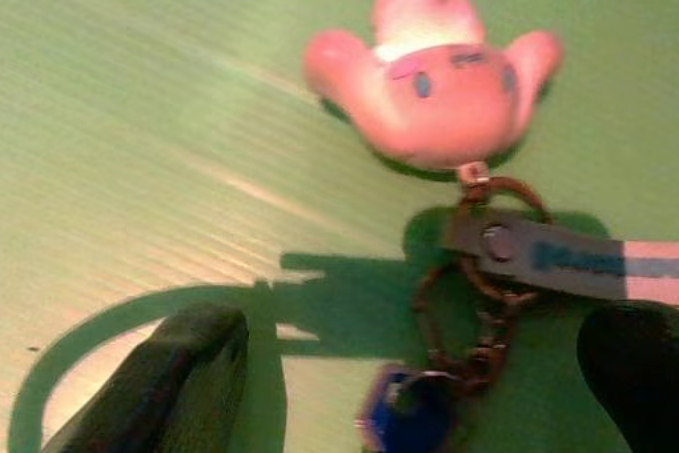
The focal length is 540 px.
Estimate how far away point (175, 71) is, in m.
0.115
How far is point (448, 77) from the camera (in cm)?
10.1
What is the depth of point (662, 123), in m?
0.125
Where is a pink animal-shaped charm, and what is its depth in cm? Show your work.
Pixel: (440, 99)
Edges: (378, 149), (469, 2)
Apparent size = √((469 - 378)² + (149 - 2)²) = 173 px
True size ≈ 3.5 cm
Depth = focal length × true size / apparent size = 540 × 3.5 / 173 = 10.9 cm
